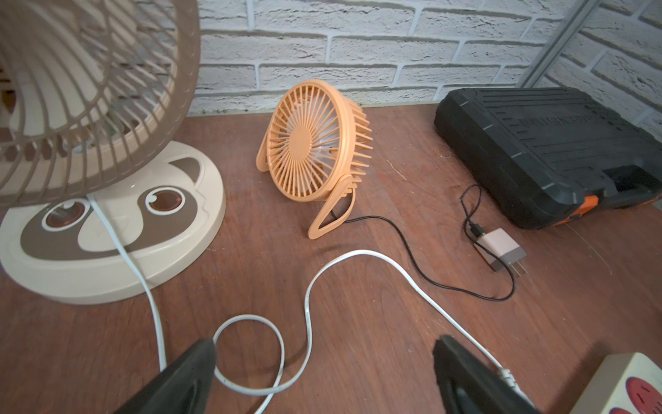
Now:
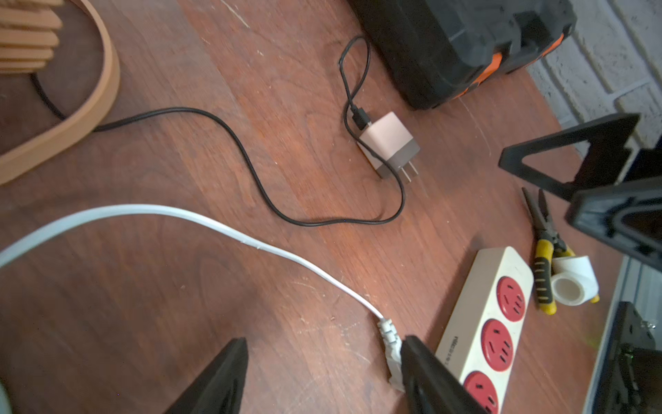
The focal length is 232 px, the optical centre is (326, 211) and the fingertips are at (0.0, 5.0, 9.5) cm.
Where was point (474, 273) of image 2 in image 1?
[601, 371]
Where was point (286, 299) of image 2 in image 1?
[428, 329]
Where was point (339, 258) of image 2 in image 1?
[463, 315]
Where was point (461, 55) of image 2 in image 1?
[553, 197]
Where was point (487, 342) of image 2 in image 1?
out of view
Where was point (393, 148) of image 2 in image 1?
[503, 250]
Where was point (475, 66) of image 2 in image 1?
[568, 204]
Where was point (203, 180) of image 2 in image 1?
[384, 250]
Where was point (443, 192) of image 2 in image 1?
[555, 293]
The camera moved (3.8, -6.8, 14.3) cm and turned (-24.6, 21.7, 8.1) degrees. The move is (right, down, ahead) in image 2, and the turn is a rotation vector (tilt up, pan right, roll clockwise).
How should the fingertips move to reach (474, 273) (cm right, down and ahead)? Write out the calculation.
In image 1: (601, 371)
Lens distortion: small, but non-square pixels can throw off triangulation
Depth by eye ~ 23.4 cm
Right of the camera ~ 14.9 cm
Down from the camera ~ 5.8 cm
Offset = (right, down, depth) - fingertips = (14.9, 5.8, 23.4) - (0.0, 5.0, 9.5) = (14.9, 0.8, 13.9) cm
Between the fingers? no
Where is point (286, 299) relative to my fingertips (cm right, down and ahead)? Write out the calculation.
In image 1: (428, 329)
Lens distortion: small
Corrected for the turn = (428, 329) rotated by (24.6, -21.7, -8.1) degrees = (335, 208)
Disparity in y = 208 - 299 = -91 px
Pixels from centre = 208 - 211 = -3 px
Depth = (focal length * move down - pixels from centre * move ahead) / disparity = (232 * (-6.8) - (-3) * 14.3) / (-91) = (-1577.6 - (-42.9)) / (-91) = -1534.7 / (-91) = 16.9 cm
Right of the camera ~ -2.9 cm
Down from the camera ~ 6.0 cm
Offset = (right, down, depth) - fingertips = (-2.9, 6.0, 16.9) - (0.0, 5.0, 9.5) = (-2.9, 1.0, 7.4) cm
Between the fingers? no
